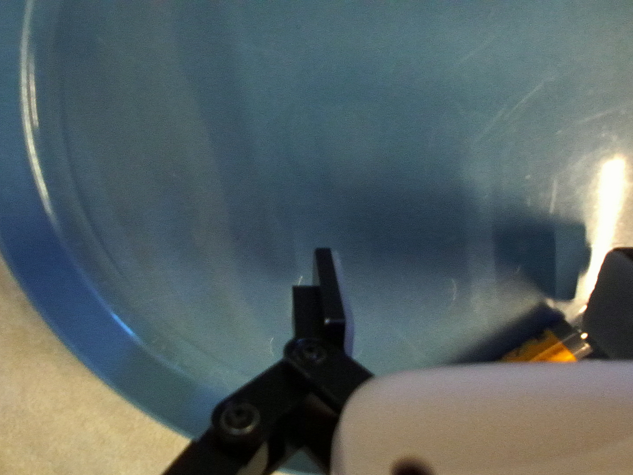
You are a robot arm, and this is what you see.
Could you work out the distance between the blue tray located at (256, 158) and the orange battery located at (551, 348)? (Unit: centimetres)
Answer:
Roughly 12.5 centimetres.
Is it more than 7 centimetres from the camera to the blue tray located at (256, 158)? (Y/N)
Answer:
Y
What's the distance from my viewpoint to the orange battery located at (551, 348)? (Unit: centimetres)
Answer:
I'd estimate 17.2 centimetres.
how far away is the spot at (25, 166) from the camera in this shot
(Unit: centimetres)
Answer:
It's 15.4 centimetres away.
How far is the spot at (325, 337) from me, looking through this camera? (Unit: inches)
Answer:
Approximately 4.4 inches.
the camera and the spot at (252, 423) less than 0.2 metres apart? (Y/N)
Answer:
Y
